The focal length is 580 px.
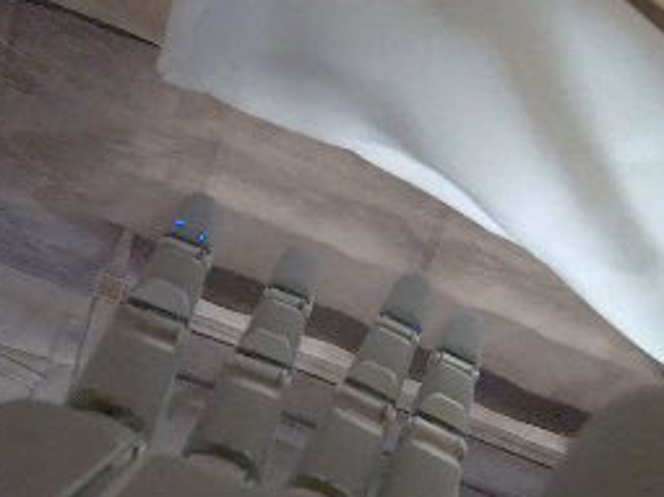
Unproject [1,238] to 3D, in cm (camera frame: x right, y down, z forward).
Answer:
(-34.4, -0.5, 62.4)

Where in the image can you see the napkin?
(550, 102)

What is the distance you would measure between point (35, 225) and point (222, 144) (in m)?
0.210

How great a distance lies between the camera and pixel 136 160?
0.619m

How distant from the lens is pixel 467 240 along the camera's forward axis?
629 mm

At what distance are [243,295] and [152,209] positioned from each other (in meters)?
0.122

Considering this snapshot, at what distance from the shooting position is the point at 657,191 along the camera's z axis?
0.598ft

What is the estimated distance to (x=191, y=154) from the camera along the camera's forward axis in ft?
2.026

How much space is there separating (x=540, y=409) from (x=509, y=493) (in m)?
0.093

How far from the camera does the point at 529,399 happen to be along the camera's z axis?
62.1cm

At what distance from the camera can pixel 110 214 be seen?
2.022 feet

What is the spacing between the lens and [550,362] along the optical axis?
0.627m

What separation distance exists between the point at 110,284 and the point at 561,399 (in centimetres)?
50.1

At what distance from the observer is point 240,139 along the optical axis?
61.9cm

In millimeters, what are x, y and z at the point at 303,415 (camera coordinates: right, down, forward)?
(-31, 168, 607)
